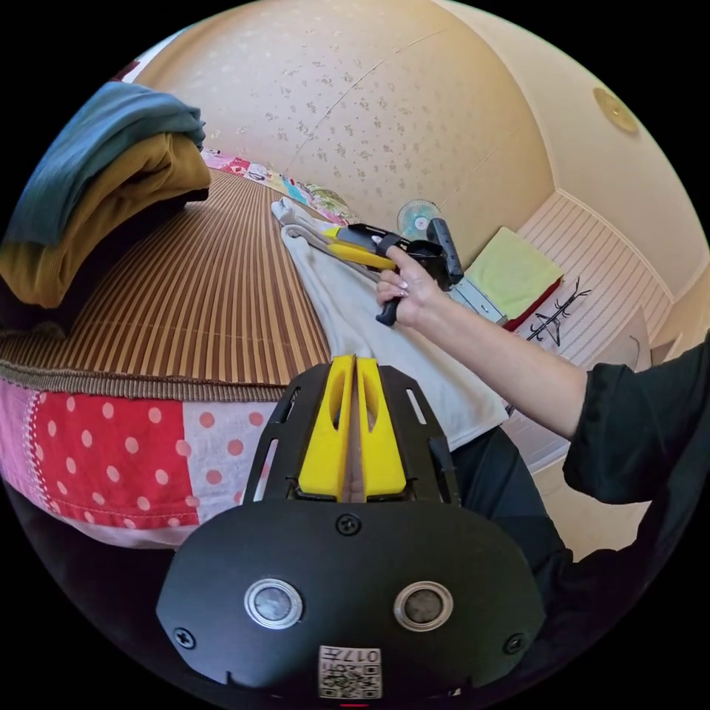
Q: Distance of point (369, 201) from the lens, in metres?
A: Approximately 1.572 m.
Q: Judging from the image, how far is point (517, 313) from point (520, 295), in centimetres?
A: About 23.2 cm, straight-line.
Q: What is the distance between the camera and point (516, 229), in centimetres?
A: Depth: 220.7 cm.
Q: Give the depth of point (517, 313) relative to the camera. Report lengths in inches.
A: Depth: 81.4 in.
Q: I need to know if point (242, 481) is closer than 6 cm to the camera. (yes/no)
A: No.
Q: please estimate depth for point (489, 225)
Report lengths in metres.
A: I'd say 2.075 m.
